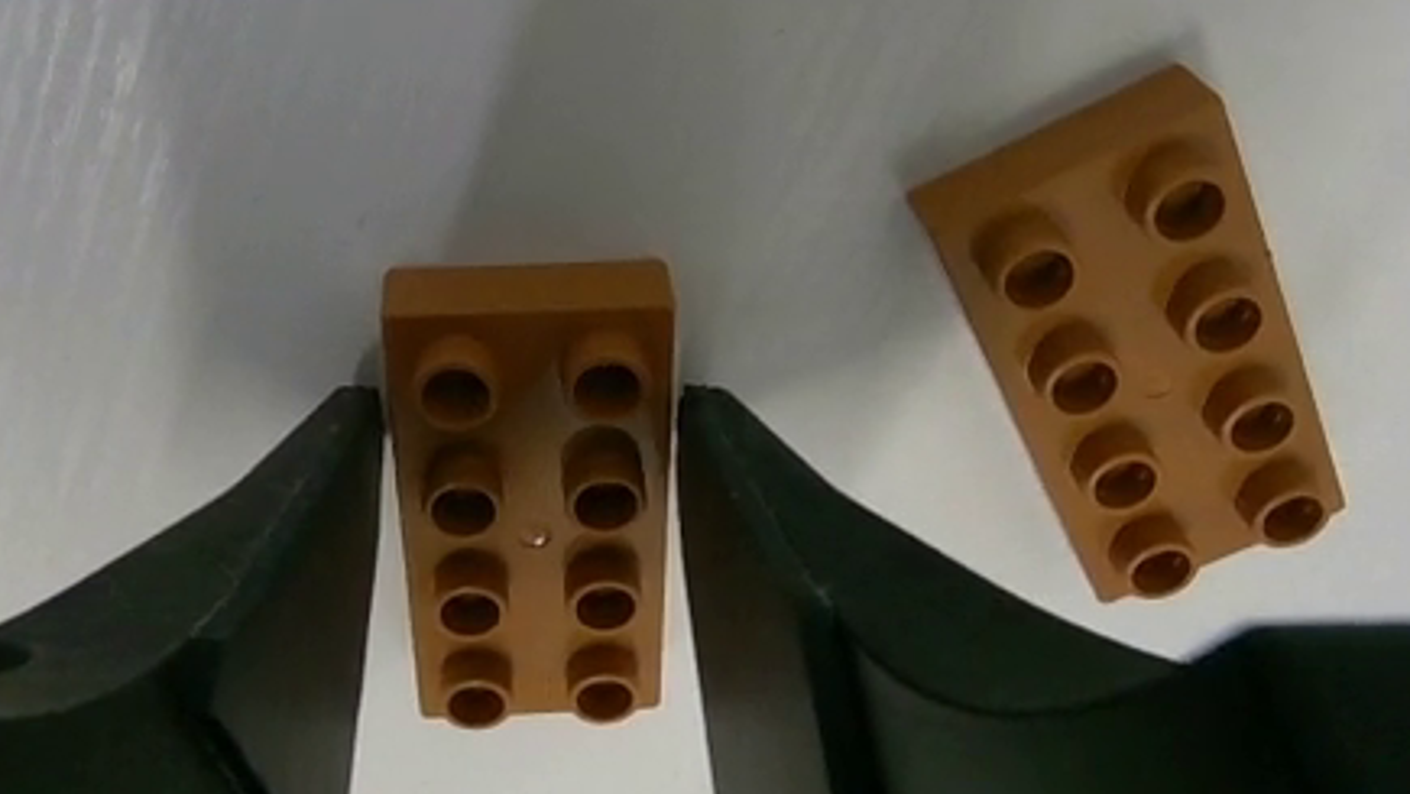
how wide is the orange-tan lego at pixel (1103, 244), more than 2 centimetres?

Yep.

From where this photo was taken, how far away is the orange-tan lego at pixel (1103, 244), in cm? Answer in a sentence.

The depth is 13.3 centimetres.

